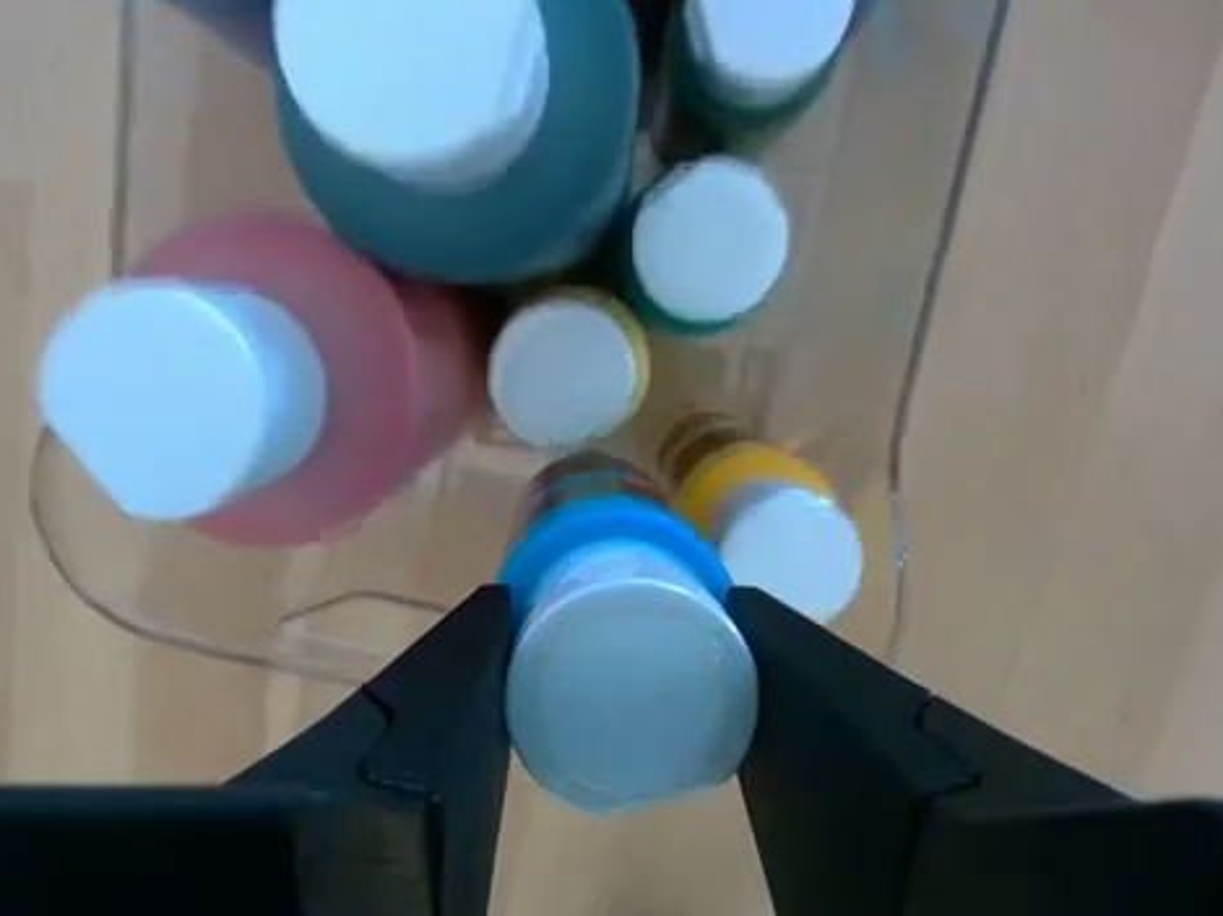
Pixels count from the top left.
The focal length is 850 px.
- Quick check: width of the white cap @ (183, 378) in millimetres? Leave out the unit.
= 30
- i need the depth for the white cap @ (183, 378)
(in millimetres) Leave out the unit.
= 95
